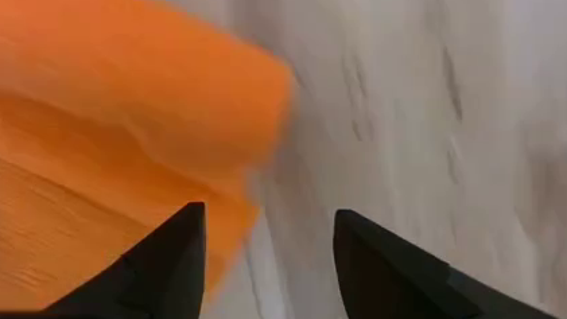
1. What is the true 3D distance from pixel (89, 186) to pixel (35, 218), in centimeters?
2.2 cm
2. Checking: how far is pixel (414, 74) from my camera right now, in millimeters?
148 mm
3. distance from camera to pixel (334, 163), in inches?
5.9 in
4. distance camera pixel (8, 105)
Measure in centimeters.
11.6 cm
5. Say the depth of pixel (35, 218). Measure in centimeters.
13.0 cm
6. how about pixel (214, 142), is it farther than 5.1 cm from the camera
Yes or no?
Yes
